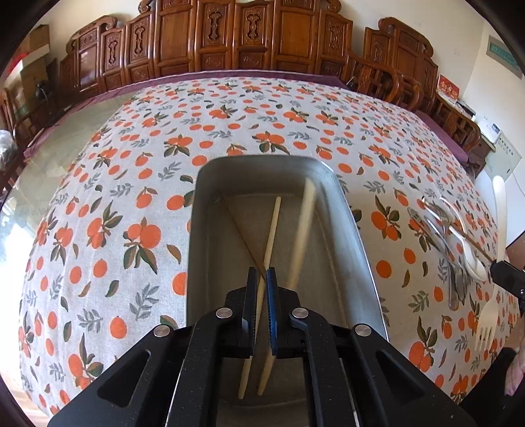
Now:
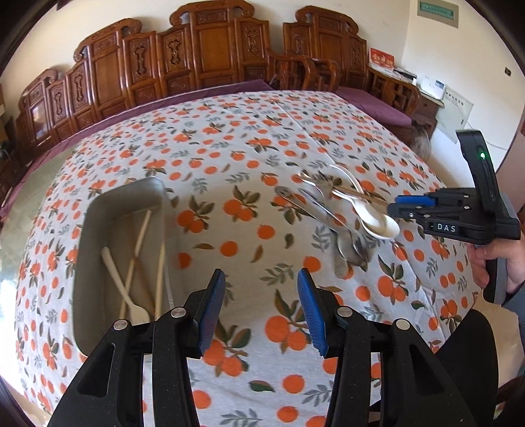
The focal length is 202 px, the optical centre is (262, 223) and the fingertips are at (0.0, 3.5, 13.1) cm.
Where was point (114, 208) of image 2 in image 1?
[228, 181]
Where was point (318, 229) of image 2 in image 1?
[440, 260]
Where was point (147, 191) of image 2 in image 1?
[294, 173]
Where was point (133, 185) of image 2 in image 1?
[277, 159]
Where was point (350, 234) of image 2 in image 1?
[462, 272]
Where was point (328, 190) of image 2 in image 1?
[448, 225]
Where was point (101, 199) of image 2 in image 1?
[222, 164]
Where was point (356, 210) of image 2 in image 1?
[463, 249]
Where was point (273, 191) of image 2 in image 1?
[407, 212]
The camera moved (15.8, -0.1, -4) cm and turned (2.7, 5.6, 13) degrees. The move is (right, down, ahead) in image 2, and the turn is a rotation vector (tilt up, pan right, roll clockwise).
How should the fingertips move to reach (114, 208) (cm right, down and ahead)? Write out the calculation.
In image 1: (228, 181)
Lens distortion: too large to triangulate
Estimated depth ~ 23.5 cm
Right of the camera ~ -21.5 cm
Down from the camera ~ -2.2 cm
Offset = (right, down, depth) - fingertips = (-21.5, -2.2, 23.5) - (0.0, 3.5, 13.1) = (-21.5, -5.7, 10.4) cm
Between the fingers? no
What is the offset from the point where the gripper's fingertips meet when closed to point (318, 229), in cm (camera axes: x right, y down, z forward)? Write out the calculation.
In image 1: (440, 260)
Lens distortion: too large to triangulate
Estimated depth ~ 25.2 cm
Right of the camera ~ 7.2 cm
Down from the camera ~ 0.7 cm
Offset = (right, down, depth) - fingertips = (7.2, 0.7, 25.2) - (0.0, 3.5, 13.1) = (7.2, -2.8, 12.1) cm
Between the fingers? no
